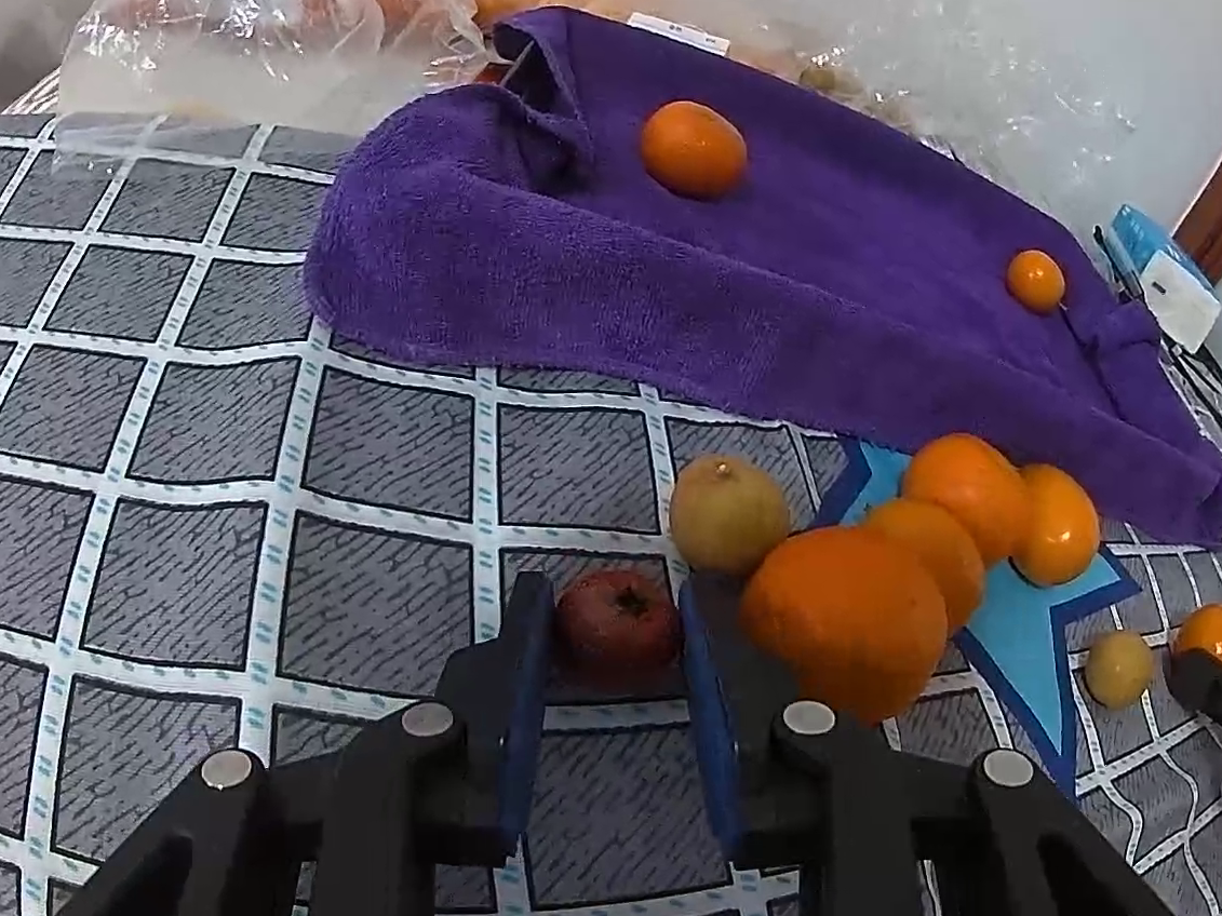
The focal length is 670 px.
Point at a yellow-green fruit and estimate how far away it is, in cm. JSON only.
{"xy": [728, 514], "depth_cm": 13.1}
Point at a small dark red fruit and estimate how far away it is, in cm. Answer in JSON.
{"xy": [617, 628], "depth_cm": 11.0}
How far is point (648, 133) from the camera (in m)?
0.230
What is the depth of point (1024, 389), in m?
0.174
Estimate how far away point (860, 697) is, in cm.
10.5
